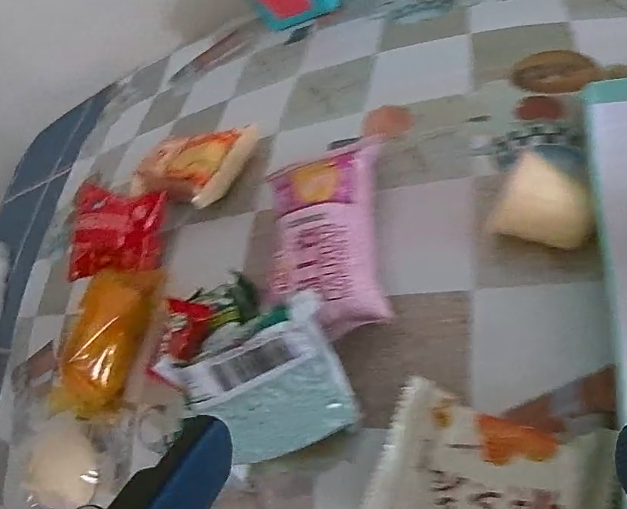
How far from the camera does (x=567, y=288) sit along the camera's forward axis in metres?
0.167

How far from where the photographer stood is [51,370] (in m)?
0.333

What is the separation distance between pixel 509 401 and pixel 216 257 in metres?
0.188

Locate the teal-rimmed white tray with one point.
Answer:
(616, 281)

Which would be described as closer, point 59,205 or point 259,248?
point 259,248

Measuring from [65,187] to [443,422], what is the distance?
48.2 cm

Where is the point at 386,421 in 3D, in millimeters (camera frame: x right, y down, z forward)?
(28, 69, 182)

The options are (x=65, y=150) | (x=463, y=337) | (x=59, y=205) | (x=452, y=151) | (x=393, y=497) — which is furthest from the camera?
(x=65, y=150)

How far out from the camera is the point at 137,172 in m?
0.314

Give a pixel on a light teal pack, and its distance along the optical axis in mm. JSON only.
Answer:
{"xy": [276, 394], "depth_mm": 170}

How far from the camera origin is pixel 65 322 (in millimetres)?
348

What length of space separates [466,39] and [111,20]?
43.8 cm

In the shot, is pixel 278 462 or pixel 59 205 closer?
pixel 278 462

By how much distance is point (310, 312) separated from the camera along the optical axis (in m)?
0.179

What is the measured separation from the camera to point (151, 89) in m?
0.474

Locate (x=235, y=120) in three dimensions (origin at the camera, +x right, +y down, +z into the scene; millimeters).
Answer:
(-63, -103, 346)

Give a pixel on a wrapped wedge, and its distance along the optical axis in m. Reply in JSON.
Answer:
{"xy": [540, 205], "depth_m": 0.161}

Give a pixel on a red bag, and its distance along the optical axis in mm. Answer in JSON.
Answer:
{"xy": [118, 232], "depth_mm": 290}

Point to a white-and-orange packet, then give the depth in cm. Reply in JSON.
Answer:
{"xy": [487, 488], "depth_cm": 13.0}

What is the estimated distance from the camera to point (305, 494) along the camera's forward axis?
0.184 metres

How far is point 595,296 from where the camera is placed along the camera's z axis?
0.160 meters

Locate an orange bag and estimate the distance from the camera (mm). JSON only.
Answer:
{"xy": [107, 337], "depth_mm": 257}

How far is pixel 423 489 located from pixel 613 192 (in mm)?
149
